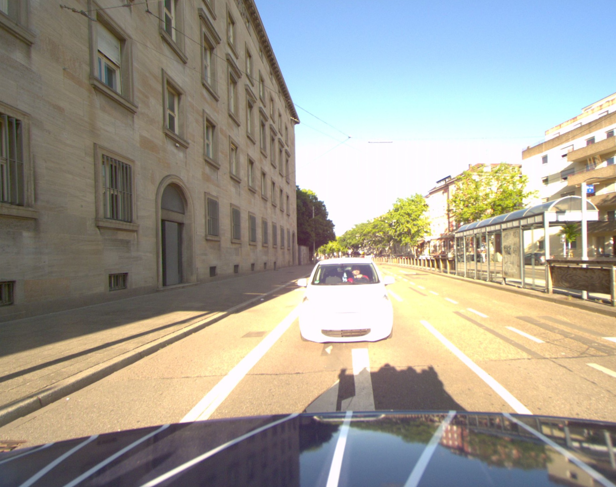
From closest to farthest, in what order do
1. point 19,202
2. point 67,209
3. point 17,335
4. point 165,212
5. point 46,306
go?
point 17,335
point 19,202
point 46,306
point 67,209
point 165,212

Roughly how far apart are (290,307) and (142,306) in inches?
177

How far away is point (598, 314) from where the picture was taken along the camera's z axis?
19.9ft

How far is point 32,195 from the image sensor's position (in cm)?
823

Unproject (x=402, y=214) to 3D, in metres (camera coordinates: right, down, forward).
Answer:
(19.86, -6.06, 61.48)

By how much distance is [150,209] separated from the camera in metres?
12.3

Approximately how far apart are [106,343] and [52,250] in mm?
3812

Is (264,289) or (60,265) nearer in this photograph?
(60,265)

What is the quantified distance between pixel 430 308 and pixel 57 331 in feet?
29.3

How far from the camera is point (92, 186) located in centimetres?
989

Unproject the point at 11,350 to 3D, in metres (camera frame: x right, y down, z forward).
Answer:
(-5.00, 1.86, 5.92)

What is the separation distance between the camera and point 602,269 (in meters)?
6.29

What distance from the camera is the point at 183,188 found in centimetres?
1447

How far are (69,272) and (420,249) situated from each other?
7238cm

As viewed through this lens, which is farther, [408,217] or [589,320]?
[408,217]

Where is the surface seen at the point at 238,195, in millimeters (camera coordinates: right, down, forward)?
(-4387, -3102, 21115)

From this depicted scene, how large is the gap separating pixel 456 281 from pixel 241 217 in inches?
564

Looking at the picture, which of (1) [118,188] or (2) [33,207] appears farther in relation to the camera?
(1) [118,188]

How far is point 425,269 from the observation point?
83.5ft

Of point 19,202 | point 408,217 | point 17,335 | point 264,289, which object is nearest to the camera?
point 17,335

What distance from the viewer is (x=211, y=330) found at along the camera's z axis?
7654 millimetres

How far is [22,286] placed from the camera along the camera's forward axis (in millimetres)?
7856

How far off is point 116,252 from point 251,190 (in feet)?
45.0
